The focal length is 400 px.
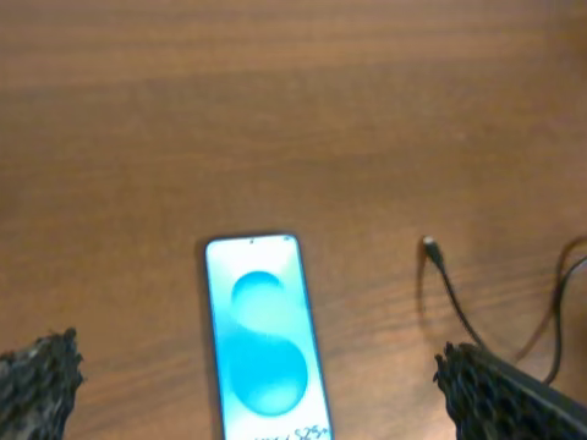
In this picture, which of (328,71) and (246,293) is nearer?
(246,293)

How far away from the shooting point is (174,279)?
0.961 feet

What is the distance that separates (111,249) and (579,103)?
541 mm

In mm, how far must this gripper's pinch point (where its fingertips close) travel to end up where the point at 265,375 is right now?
203

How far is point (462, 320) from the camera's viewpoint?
34.1 centimetres

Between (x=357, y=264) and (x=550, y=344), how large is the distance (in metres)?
0.183

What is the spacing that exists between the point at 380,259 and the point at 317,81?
0.191 metres

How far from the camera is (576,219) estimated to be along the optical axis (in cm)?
41.8

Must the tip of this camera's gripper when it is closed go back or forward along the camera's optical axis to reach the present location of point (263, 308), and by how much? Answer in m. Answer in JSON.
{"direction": "forward", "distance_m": 0.204}

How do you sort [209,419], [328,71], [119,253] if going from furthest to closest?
[328,71]
[119,253]
[209,419]

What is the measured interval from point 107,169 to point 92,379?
6.28 inches

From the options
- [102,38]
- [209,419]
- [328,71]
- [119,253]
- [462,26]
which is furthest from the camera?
[462,26]

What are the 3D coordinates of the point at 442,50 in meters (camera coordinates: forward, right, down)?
(0.469, 0.171, -0.196)

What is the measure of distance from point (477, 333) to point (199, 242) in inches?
9.53

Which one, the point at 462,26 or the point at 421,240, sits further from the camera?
the point at 462,26

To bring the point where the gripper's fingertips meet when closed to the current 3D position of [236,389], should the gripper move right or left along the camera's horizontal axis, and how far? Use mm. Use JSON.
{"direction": "left", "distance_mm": 33}

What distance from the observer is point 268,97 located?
38.1 cm

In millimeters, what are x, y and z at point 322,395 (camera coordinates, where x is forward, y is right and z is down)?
(288, 20, 127)

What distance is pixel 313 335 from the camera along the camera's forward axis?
0.303 m

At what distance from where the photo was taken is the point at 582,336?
0.366 meters

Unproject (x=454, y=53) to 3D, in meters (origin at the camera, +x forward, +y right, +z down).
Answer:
(0.473, 0.186, -0.194)

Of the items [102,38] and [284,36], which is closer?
[102,38]

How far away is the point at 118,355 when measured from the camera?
26.4 cm

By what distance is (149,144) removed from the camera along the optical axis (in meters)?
0.330

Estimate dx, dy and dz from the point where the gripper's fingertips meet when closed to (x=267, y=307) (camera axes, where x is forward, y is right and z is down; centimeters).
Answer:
(20.5, -1.3, 3.2)

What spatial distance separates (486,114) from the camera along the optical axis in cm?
44.5

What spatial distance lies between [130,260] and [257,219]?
0.344 ft
